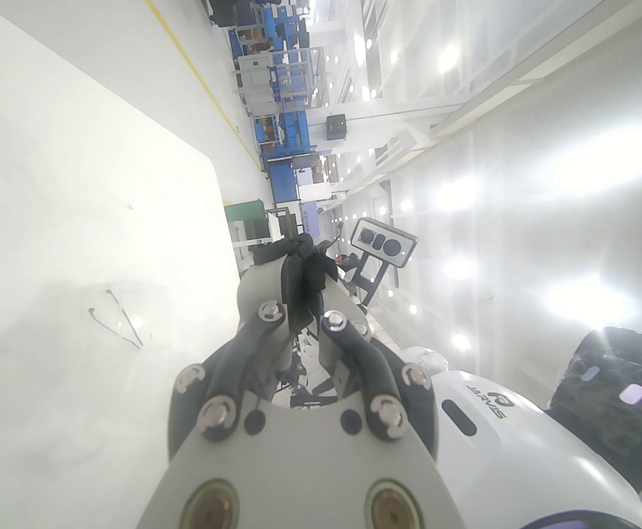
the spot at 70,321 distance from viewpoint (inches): 10
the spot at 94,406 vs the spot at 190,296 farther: spot at 190,296
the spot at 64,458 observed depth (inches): 9
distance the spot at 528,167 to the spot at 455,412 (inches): 166
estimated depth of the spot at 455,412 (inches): 15
